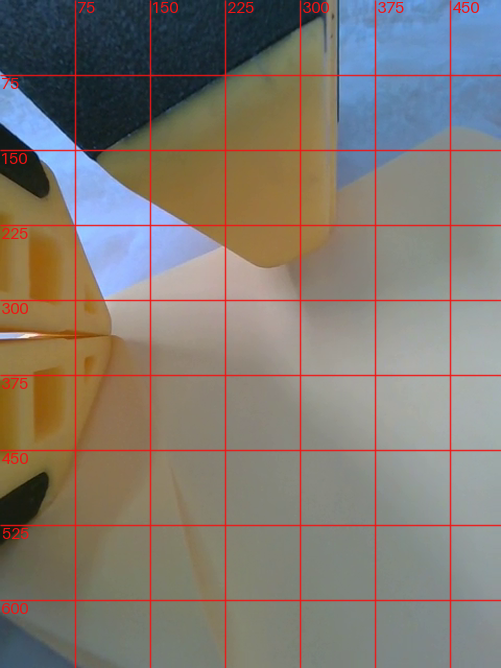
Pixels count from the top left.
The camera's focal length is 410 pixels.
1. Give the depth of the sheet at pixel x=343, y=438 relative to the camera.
0.066 m.
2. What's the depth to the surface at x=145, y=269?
0.110 m.
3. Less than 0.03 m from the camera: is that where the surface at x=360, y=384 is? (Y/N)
N.
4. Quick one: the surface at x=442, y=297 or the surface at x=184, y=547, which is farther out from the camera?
The surface at x=442, y=297.
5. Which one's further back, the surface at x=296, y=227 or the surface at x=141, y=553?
The surface at x=296, y=227.
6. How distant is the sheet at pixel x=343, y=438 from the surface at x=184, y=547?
0.029 m.
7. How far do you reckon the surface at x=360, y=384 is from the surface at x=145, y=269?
0.066 m.
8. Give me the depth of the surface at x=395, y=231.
0.098 m.
